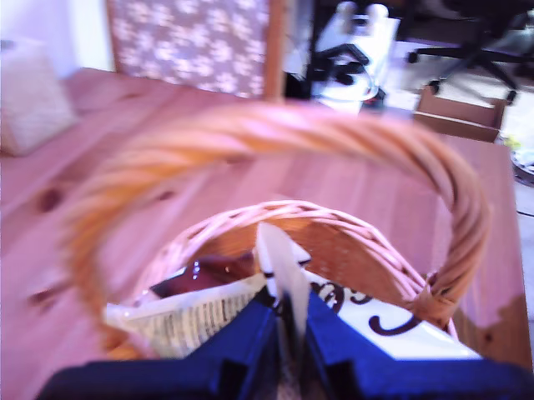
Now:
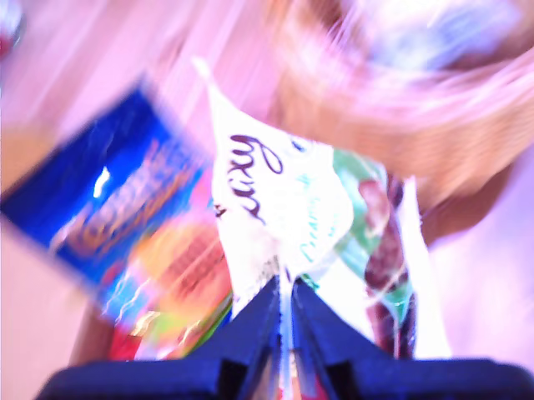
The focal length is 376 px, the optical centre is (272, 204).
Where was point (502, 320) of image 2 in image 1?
out of view
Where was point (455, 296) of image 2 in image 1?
out of view
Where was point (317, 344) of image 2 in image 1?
on the gripper
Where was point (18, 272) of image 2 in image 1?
out of view
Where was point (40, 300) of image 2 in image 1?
out of view
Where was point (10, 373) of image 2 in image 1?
out of view
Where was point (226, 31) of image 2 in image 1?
[144, 248]
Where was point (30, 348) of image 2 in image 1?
out of view
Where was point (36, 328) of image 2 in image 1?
out of view
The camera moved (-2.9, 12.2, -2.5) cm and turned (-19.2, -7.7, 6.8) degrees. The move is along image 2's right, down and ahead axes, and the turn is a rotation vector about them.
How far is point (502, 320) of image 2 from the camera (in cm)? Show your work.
Match in image 1: out of view, so can't triangulate
Depth by eye ≈ 26.1 cm
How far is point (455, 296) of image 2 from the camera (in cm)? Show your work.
Match in image 1: out of view, so can't triangulate
Depth by eye ≈ 27.3 cm
